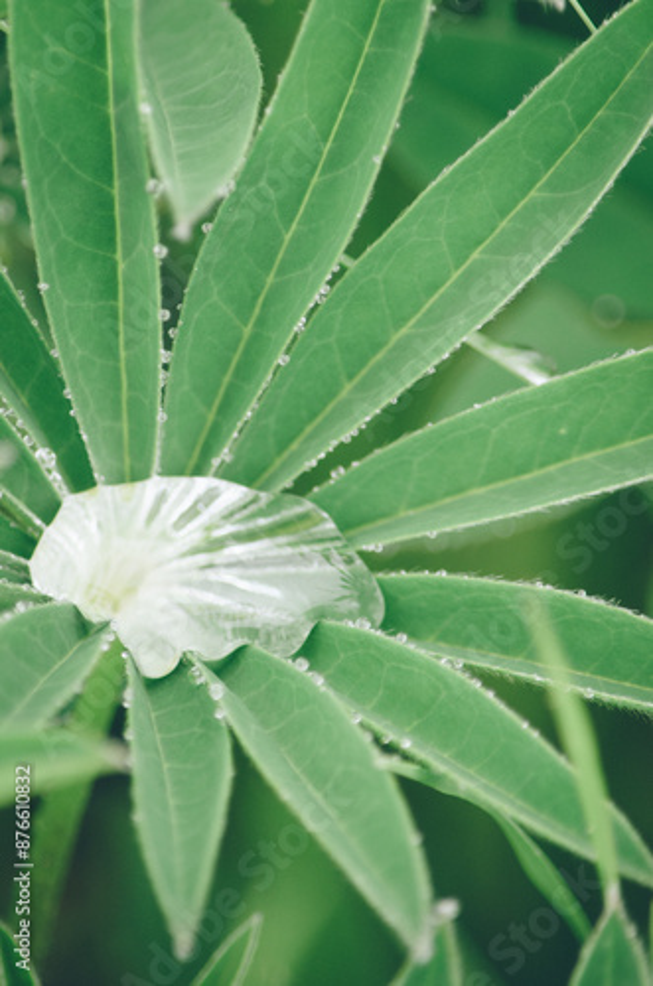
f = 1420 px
Prompt: Could you estimate how far the lupine leaf @ [332, 785] is from the camera?
1. 4 centimetres 2. 16 centimetres 3. 8 centimetres
Response: 3

Prompt: From this vantage point, how far off is the surface at [584, 60]?
1. 9 centimetres 2. 5 centimetres
Response: 1

Prompt: How far does the camera sit from the surface at [618, 647]?
1. 10 centimetres 2. 19 centimetres
Response: 1

Prompt: please estimate depth for the surface at [249, 598]
1. 16 centimetres 2. 10 centimetres 3. 27 centimetres
Response: 2

Prompt: Measure how far the surface at [249, 598] and the lupine leaf @ [332, 785] are from each other.
1. 2 centimetres 2. 1 centimetre
Response: 1

Prompt: The surface at [395, 284] is how far from the camera?
1. 10 centimetres 2. 15 centimetres 3. 7 centimetres
Response: 1

Prompt: Give me the direct distance from the surface at [584, 60] to the surface at [618, 647].
1. 8 centimetres 2. 38 centimetres 3. 18 centimetres 4. 4 centimetres
Response: 4

